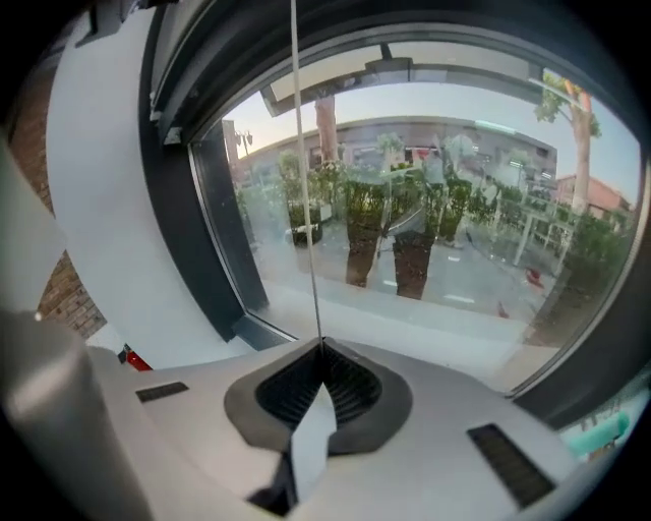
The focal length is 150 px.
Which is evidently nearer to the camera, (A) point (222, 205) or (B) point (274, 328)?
(A) point (222, 205)

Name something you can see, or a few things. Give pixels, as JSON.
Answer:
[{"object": "thin pull cord", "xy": [305, 203]}]

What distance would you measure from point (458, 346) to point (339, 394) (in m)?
0.440

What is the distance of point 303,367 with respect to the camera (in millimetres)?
78

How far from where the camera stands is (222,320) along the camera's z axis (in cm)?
43.7

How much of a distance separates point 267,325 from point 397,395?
0.502 m

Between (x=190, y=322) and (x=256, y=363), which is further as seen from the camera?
(x=190, y=322)

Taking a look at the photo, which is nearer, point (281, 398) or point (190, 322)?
point (281, 398)

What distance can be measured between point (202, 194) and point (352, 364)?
1.564 ft

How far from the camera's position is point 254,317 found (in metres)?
0.493

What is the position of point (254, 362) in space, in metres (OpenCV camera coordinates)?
(-0.035, 0.051, 0.067)

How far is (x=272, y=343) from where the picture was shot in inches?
16.31

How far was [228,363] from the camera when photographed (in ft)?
0.199

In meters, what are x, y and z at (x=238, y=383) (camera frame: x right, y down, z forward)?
(-0.035, 0.049, 0.048)

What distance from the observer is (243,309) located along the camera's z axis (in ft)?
1.636

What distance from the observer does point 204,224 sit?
13.83 inches

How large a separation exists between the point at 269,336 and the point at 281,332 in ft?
0.133

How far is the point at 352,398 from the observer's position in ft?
0.223
